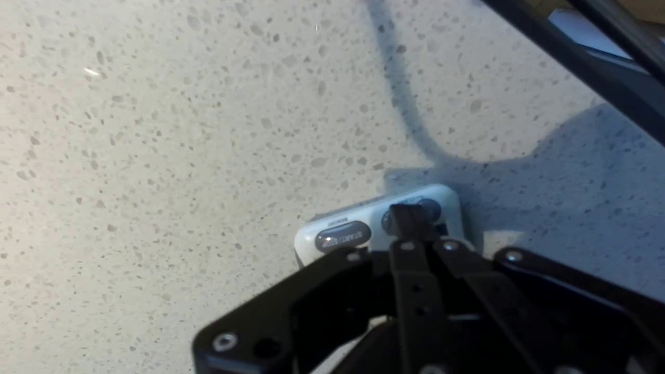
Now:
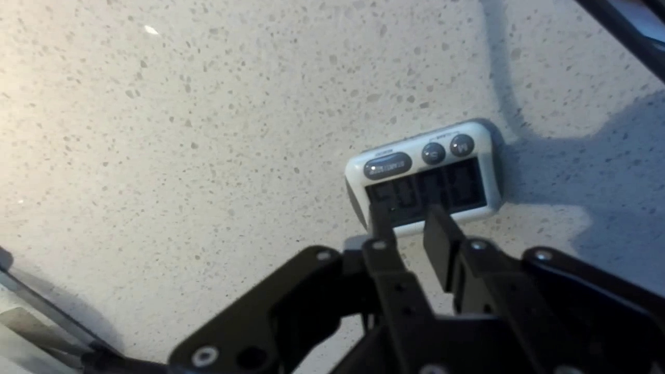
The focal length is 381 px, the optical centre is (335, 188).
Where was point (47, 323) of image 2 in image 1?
out of view
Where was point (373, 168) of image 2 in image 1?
[326, 240]
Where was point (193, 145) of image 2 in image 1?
[110, 227]
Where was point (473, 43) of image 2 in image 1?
[427, 97]
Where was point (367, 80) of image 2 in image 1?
[309, 143]
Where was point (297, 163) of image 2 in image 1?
[238, 239]
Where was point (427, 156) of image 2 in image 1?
[388, 225]
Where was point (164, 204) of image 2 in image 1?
[84, 294]
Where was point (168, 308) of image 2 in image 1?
out of view
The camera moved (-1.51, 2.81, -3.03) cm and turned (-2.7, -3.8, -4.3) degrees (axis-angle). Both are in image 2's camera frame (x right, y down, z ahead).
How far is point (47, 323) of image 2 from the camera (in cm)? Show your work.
Match in image 1: out of view, so can't triangulate
Estimated depth ≈ 33.0 cm
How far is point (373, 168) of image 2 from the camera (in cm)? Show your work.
Match in image 1: (326, 240)
Lens distortion: small
With the camera's turn undone = (326, 240) rotated by (2.7, 3.8, 4.3) degrees = (348, 222)
Shift in y = 222 - 168 = 54 px
Pixels from centre = 222 - 188 = 34 px
Depth = (focal length · move down - pixels from centre · move ahead) / shift = (381 · 2.81 - 34 · (-3.03)) / 54 = (1070.61 - (-103.02)) / 54 = 1173.63 / 54 = 21.7 cm
